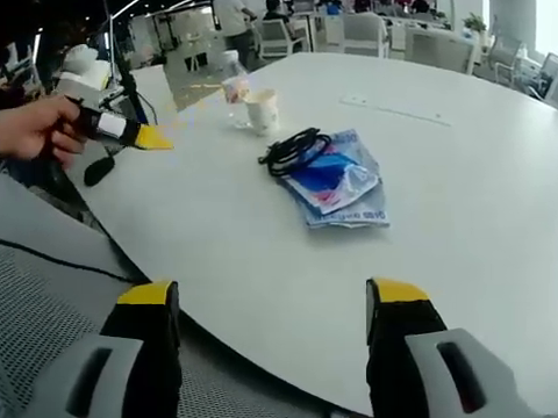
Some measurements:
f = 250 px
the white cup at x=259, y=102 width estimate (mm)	59
